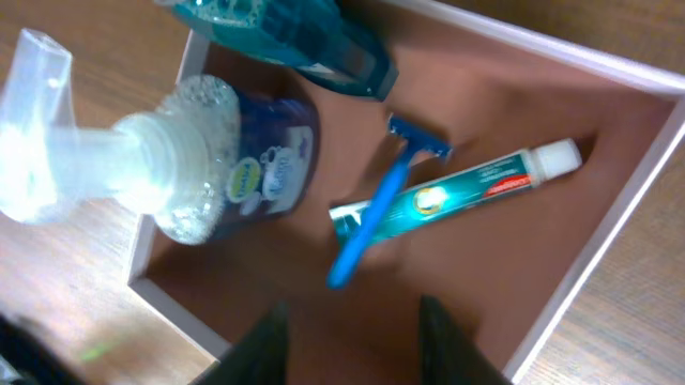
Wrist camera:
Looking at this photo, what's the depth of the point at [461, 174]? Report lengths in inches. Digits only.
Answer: 7.6
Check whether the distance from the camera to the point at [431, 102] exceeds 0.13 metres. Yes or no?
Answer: Yes.
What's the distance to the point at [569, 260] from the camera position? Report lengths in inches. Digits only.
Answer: 4.9
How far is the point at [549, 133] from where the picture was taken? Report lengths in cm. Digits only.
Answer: 19.0
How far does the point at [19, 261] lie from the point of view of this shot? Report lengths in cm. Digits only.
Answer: 40.6
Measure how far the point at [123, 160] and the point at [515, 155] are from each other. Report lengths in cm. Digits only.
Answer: 18.1
